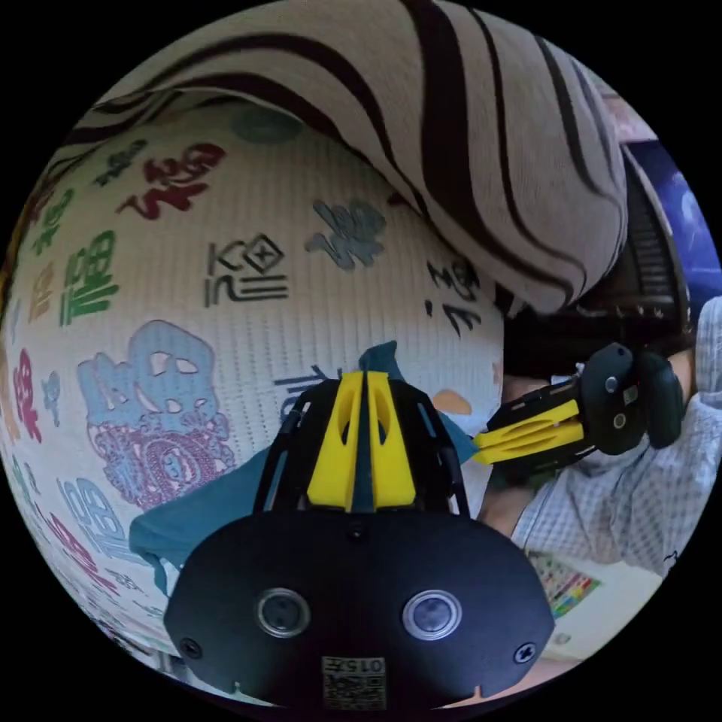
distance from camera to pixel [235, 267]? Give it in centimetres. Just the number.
19.6
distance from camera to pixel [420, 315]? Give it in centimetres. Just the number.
29.6
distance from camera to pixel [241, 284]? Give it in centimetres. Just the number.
20.2
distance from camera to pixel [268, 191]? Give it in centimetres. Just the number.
19.4
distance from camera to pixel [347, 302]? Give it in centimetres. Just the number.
25.2
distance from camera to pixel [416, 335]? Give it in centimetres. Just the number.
29.5
